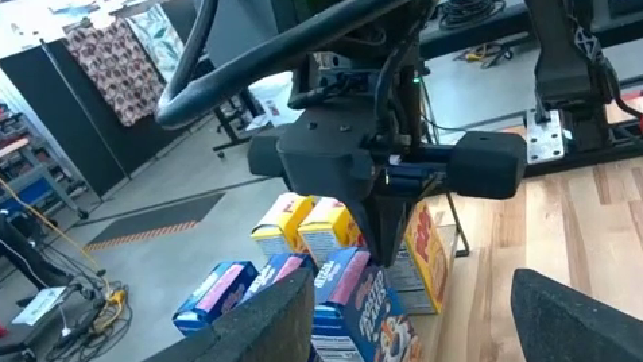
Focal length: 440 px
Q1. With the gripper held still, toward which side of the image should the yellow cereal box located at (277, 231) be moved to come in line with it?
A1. Right

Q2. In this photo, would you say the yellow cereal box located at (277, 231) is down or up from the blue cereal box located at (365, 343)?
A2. Up

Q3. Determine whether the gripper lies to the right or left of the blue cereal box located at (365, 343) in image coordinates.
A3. Right

